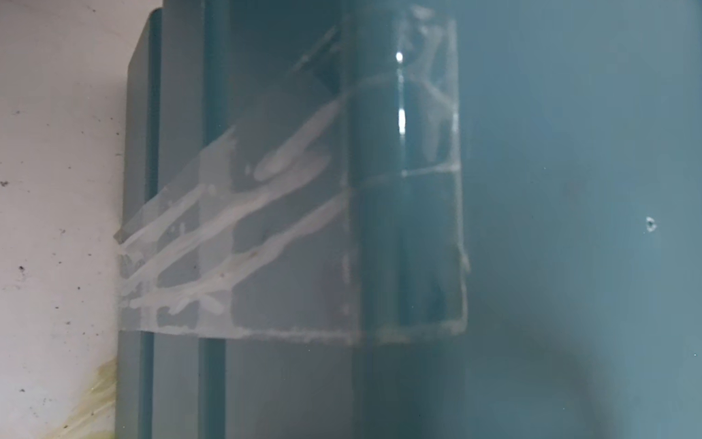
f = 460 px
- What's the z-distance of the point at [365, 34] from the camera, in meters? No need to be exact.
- Roughly 0.07 m.
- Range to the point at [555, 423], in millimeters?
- Roughly 82 mm.
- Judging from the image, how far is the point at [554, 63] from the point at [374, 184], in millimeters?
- Roughly 60 mm.
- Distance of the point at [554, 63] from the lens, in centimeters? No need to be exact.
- Roughly 10 cm.
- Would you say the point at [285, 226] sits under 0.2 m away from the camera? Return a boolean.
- True
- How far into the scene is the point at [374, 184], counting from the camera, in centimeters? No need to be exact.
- Roughly 6 cm.
